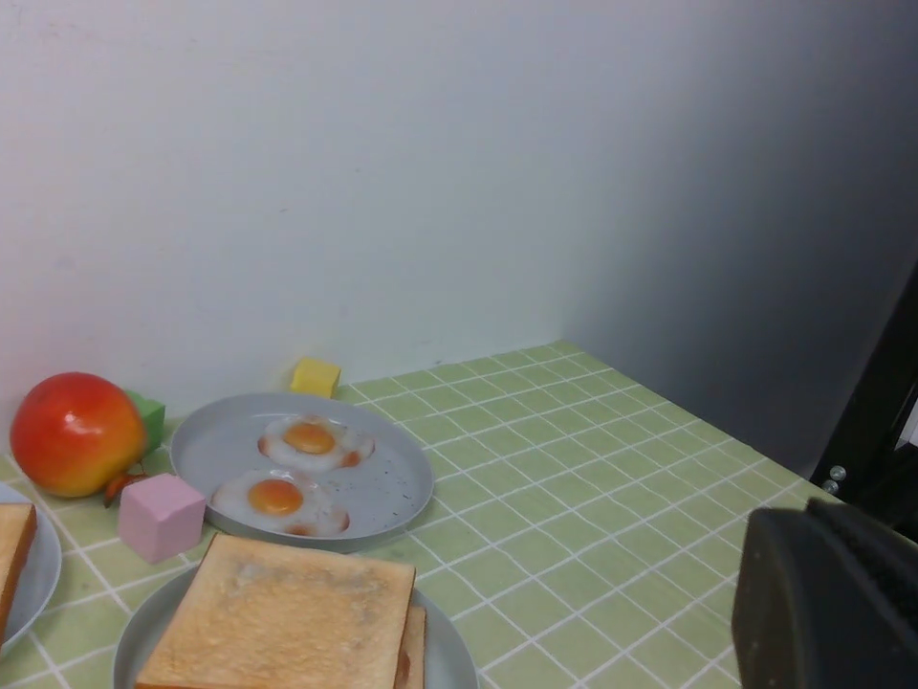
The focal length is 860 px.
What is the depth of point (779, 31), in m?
1.06
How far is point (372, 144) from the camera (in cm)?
70.3
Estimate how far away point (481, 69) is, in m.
0.75
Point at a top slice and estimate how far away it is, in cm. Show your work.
Pixel: (290, 618)
Edges: (176, 610), (398, 648)
Apparent size = √((398 − 176)² + (648 − 610)²) = 225 px
Actual size ≈ 11.5 cm
Distance from the camera = focal length × actual size / apparent size = 860 × 11.5 / 225 = 44.0 cm
